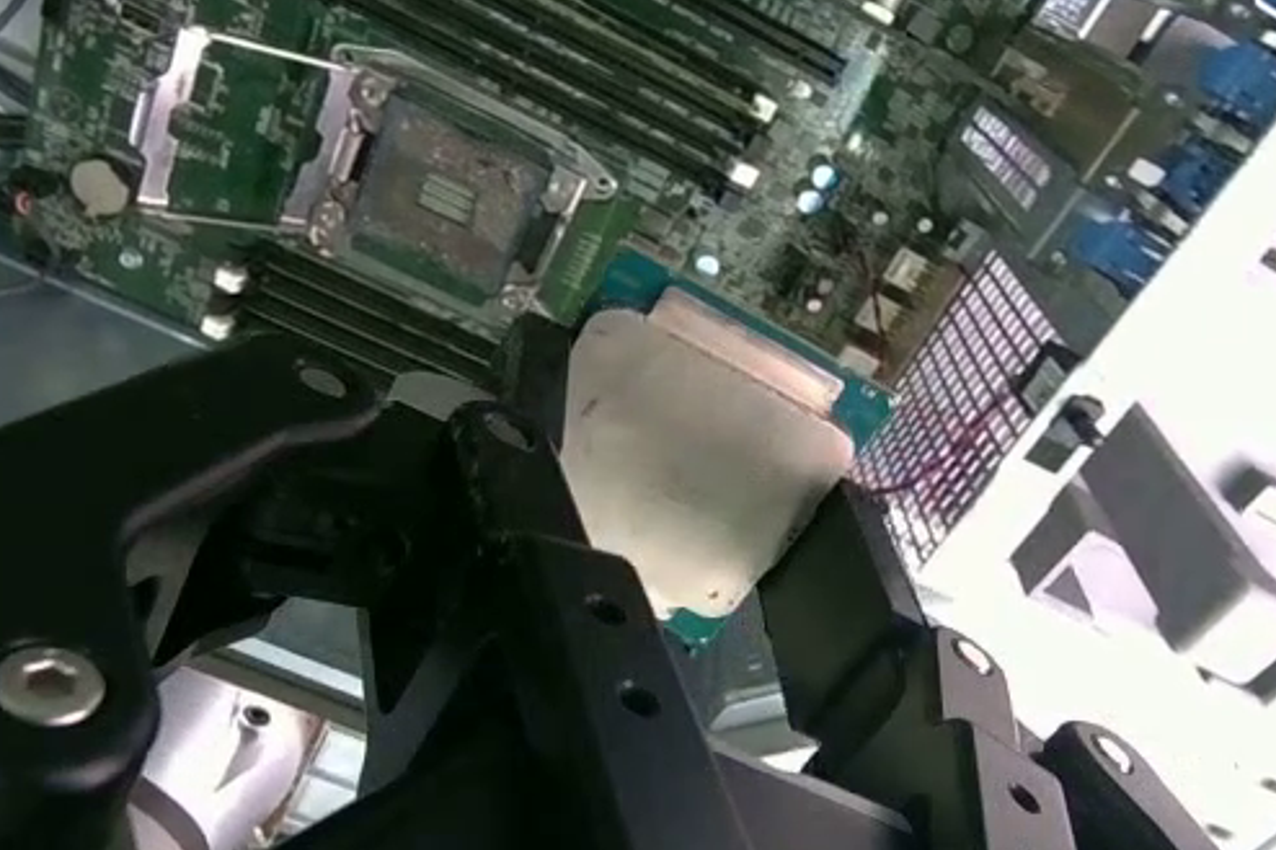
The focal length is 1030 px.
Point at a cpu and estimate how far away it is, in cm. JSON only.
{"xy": [685, 463], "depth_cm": 14.9}
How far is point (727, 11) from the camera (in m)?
0.321
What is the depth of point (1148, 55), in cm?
33.6
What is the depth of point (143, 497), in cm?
8.0
